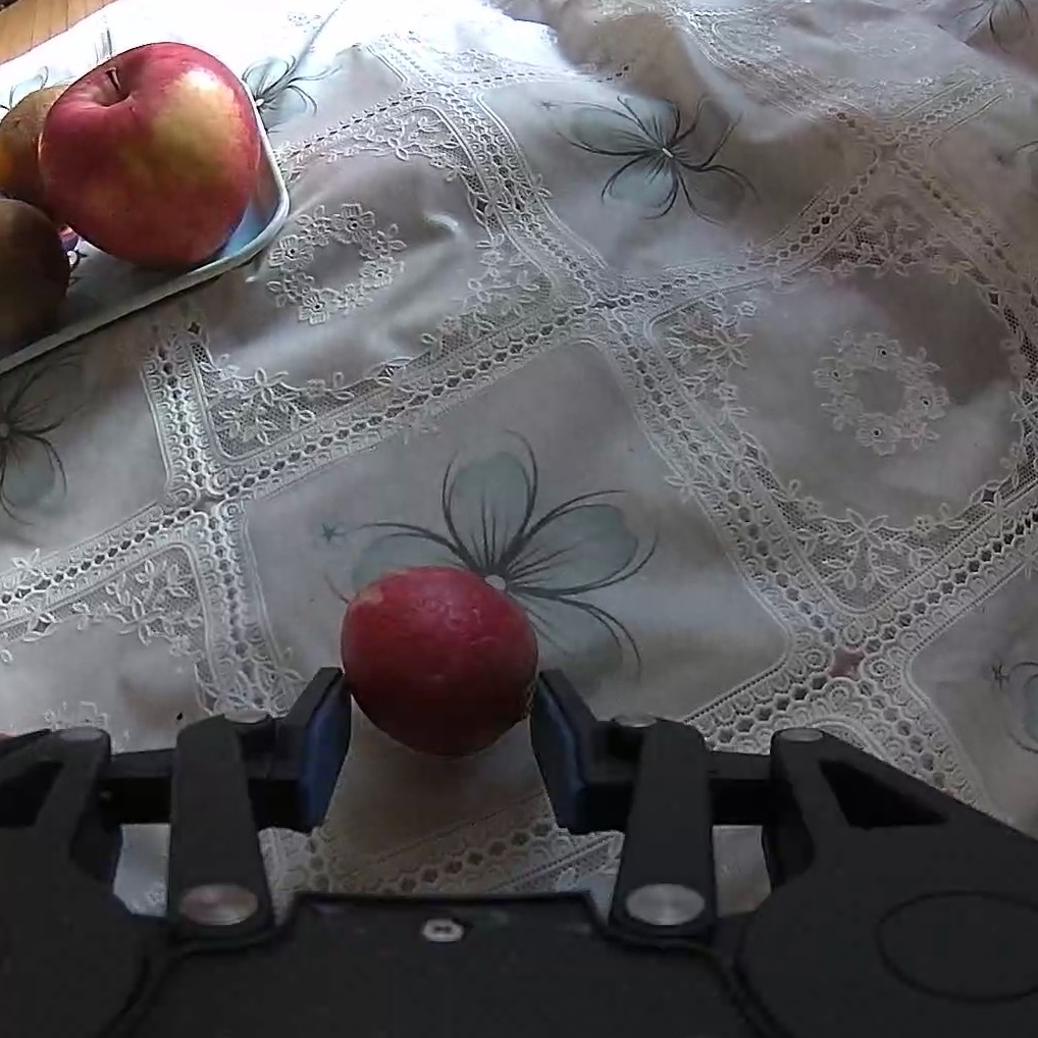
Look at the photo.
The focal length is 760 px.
the red fruit @ (440, 653), width
A. 3.5 cm
B. 1.6 cm
-> A. 3.5 cm
If you stretched a string from the red fruit @ (440, 653) straight to the big red apple @ (152, 142), how long would it be?
A. 17.2 cm
B. 27.4 cm
-> A. 17.2 cm
Which one is deeper in the image, the red fruit @ (440, 653) or the big red apple @ (152, 142)?
A. the big red apple
B. the red fruit
-> A. the big red apple
